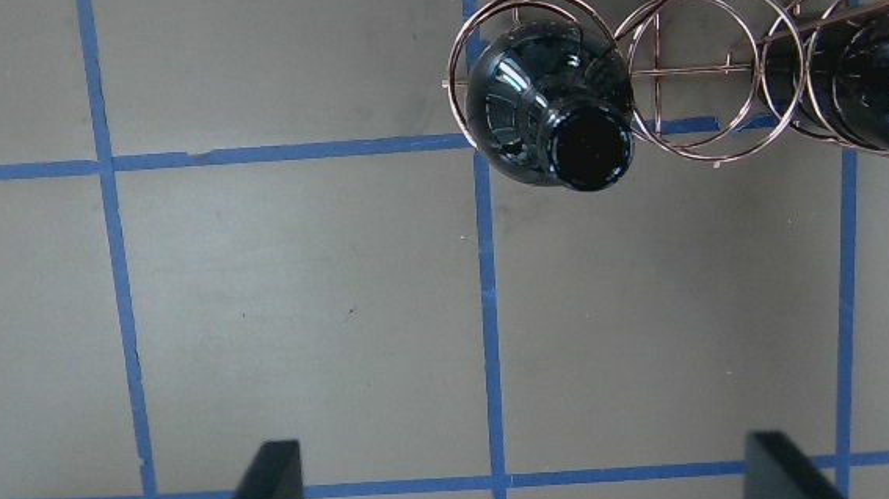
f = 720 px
[request] How far ahead of the fingertips is the bottle at (557, 120), measured along the gripper's pointing direction (cm)?
[reply] 6.4cm.
[request] Is the bottle at (557, 120) leftward or rightward of the gripper?
[reply] Right.
[request] In its own camera frame, must the tool tip rise or drop to point straight at the bottle at (557, 120)?
[reply] Up.
